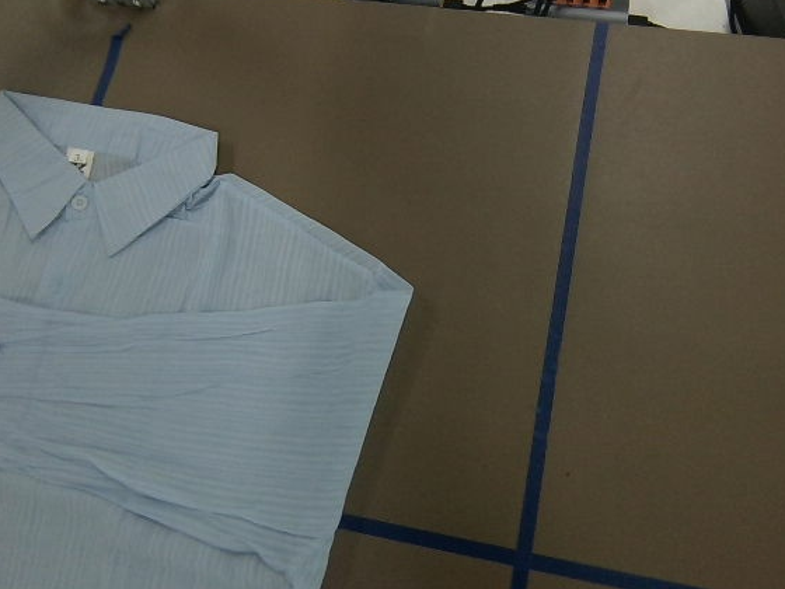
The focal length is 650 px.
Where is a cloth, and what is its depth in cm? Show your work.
Pixel: (184, 341)
Opposite edges: (190, 535), (192, 126)
Size in the image = √((192 − 190)² + (535 − 126)²) = 409 px
Physical size ≈ 30.6 cm
Distance from the camera = focal length × physical size / size in the image = 650 × 30.6 / 409 = 48.6 cm
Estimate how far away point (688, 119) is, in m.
0.48
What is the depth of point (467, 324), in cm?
46.0
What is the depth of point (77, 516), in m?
0.45
